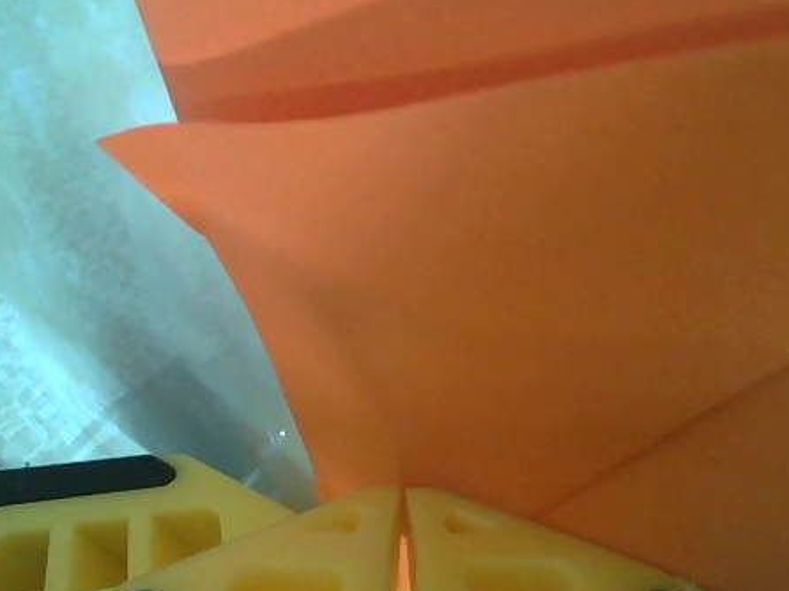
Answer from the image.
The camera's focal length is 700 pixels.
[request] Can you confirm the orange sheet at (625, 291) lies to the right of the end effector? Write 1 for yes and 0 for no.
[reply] 1
